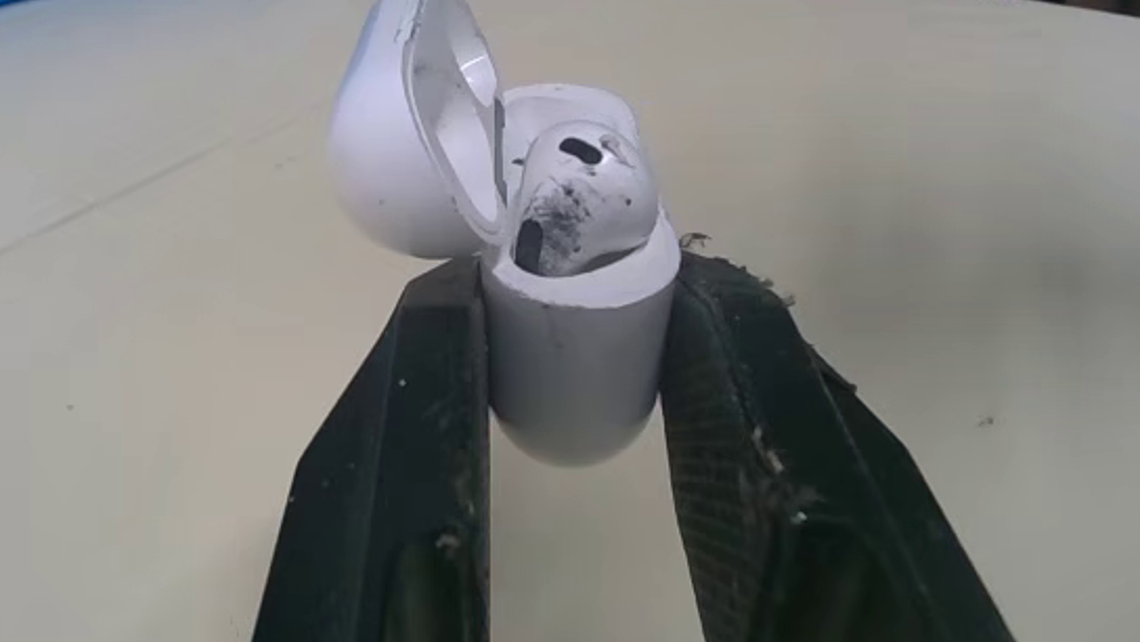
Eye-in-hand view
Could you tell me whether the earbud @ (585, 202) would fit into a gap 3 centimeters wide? Yes
